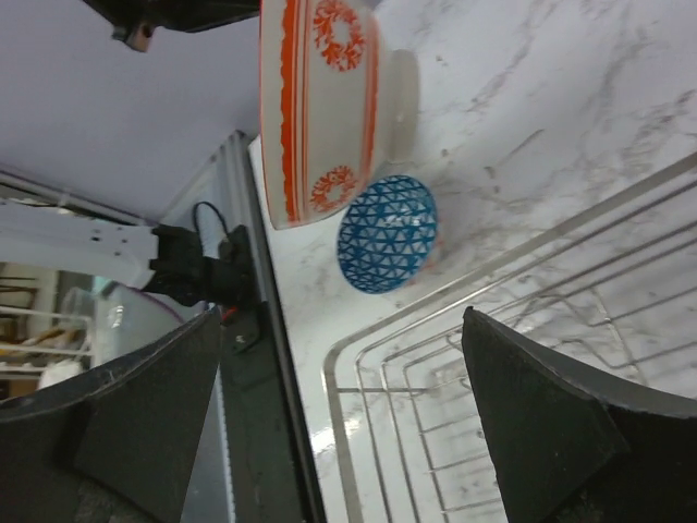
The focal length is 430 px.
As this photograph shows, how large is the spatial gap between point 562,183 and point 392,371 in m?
0.233

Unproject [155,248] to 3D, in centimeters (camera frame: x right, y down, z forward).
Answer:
(-23.1, -1.6, 51.1)

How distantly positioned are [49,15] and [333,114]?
64.0 cm

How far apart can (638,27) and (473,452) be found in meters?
0.379

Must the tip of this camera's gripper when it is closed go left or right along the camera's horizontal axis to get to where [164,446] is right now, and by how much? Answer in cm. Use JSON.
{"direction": "left", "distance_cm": 4.2}

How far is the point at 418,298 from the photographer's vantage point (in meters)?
0.428

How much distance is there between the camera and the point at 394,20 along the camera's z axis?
0.563m

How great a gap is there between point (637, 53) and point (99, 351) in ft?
3.499

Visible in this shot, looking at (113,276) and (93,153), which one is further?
(93,153)

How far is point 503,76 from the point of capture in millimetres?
426

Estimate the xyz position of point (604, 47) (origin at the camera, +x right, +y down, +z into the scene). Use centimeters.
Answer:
(22.4, -18.6, 36.5)

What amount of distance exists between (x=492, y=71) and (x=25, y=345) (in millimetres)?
4492

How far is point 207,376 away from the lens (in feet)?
0.439

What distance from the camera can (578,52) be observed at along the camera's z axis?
14.96 inches

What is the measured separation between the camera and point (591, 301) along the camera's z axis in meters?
0.322

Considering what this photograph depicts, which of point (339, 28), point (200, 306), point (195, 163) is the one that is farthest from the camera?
point (195, 163)

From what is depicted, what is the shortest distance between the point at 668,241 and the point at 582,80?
0.537 ft

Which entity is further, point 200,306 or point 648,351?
point 200,306

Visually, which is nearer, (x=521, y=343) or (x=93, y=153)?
(x=521, y=343)

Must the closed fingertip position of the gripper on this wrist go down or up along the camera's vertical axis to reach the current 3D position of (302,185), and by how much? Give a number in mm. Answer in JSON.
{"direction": "up", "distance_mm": 49}

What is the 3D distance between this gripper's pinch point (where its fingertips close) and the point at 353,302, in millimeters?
336

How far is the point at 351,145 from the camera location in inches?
5.99

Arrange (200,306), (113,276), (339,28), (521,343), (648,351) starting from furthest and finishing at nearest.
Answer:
1. (200,306)
2. (113,276)
3. (648,351)
4. (339,28)
5. (521,343)

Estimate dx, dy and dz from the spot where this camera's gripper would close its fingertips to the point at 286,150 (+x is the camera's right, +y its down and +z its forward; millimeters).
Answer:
(-18, -58, -5)

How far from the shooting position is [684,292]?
11.26 inches

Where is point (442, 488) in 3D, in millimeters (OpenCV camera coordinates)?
(82, 193, 362)

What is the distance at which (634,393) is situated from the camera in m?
0.077
